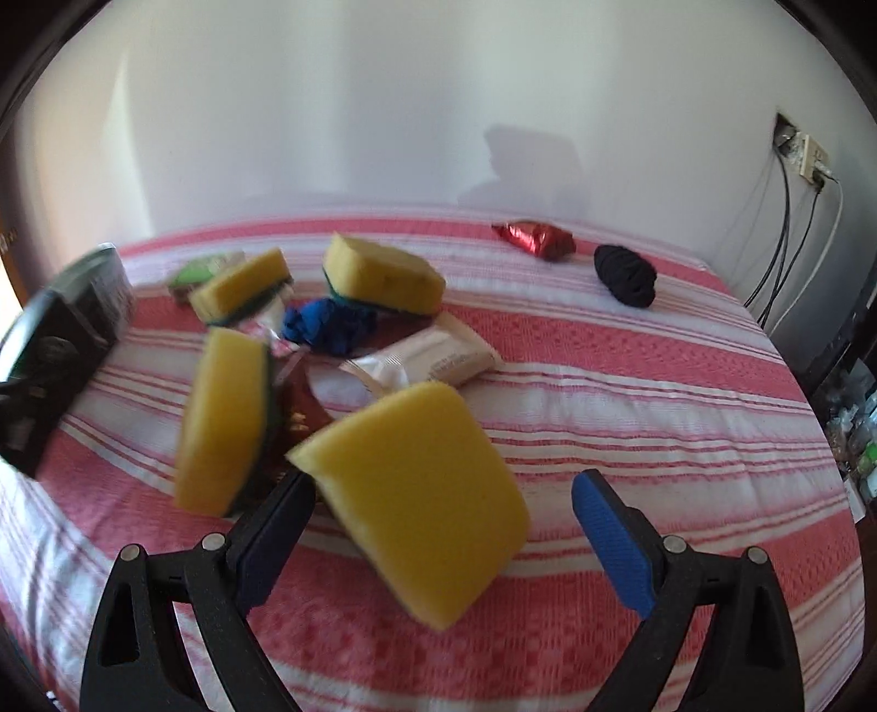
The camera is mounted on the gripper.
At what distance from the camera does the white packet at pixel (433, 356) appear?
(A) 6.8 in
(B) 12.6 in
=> (A)
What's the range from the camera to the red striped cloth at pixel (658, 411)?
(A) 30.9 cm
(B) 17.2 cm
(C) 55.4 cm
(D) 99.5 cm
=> (B)
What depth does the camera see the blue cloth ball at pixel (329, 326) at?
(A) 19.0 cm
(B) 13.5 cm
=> (A)
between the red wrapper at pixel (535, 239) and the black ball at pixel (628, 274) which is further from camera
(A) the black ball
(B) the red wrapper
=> (B)
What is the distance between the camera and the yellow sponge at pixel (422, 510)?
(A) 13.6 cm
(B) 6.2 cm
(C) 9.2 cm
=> (C)
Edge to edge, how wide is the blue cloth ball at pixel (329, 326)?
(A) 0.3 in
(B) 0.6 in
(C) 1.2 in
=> (C)
